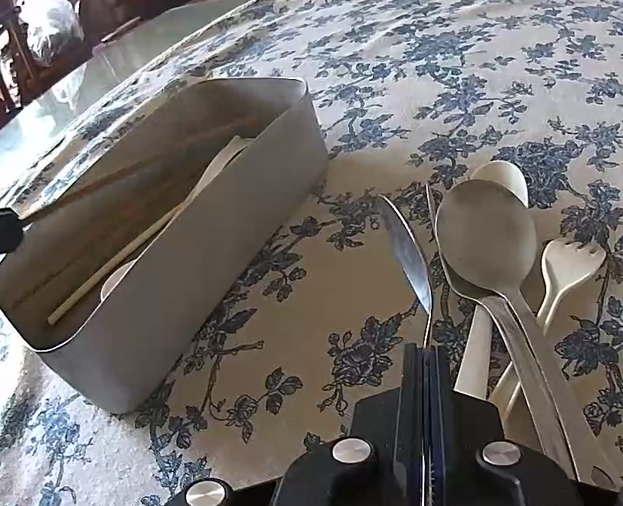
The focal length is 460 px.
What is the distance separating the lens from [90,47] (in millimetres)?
1577

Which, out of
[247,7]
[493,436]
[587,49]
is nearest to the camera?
[493,436]

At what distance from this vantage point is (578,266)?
0.522ft

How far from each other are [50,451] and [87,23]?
182.4 centimetres

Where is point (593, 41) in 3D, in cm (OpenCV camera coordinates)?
(24.4, -19.6, 33.0)

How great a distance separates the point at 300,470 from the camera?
0.249 feet

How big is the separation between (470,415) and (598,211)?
163 mm

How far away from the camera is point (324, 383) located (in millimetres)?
184

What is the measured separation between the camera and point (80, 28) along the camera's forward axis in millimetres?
1566

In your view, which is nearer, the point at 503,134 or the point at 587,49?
the point at 503,134

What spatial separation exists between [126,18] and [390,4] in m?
1.535

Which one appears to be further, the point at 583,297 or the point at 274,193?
the point at 274,193

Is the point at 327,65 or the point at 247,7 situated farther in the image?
the point at 247,7

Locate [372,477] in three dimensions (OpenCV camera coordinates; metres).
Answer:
(0.009, 0.041, 0.077)

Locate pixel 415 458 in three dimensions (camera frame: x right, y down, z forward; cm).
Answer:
(1.8, 3.9, 8.0)

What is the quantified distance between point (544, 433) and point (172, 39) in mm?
767

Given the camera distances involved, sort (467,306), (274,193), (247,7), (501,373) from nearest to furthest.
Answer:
1. (501,373)
2. (467,306)
3. (274,193)
4. (247,7)

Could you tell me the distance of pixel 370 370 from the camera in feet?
0.594

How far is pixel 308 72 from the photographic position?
403 millimetres

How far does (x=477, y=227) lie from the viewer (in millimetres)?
189

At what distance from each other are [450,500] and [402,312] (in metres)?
0.129

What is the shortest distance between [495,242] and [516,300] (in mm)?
29

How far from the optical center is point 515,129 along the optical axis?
263 millimetres
